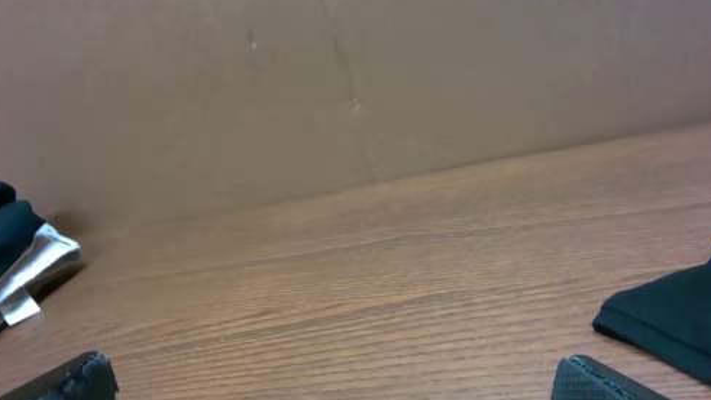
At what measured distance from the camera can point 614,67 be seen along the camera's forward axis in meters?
0.538

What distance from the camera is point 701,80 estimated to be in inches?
21.03

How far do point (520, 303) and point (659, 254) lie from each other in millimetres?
117

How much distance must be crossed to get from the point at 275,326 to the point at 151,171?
38.6 centimetres

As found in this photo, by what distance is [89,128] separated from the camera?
2.166 ft

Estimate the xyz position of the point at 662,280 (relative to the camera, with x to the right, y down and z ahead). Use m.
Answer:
(0.211, 0.055, 0.330)

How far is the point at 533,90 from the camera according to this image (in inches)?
22.05

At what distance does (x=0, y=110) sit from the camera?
0.664 meters

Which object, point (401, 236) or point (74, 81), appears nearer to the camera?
point (401, 236)

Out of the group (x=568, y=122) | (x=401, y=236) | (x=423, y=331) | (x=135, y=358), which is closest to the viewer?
(x=423, y=331)

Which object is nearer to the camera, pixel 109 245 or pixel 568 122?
pixel 568 122

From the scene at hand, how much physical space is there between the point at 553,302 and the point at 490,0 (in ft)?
1.086

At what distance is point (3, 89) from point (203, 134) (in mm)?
301

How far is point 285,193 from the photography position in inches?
26.62

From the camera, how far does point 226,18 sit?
0.558 metres

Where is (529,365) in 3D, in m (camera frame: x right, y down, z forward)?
(0.115, 0.110, 0.314)

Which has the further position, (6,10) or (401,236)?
(6,10)

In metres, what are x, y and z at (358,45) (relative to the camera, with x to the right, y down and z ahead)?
(0.003, -0.182, 0.557)

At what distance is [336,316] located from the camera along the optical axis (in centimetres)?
41.2

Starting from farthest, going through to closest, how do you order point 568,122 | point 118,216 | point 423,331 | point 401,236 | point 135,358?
point 118,216
point 568,122
point 401,236
point 135,358
point 423,331

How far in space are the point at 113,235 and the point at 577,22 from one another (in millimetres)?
713

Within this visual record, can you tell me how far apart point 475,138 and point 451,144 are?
31 mm

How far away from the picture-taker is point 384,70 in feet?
1.863
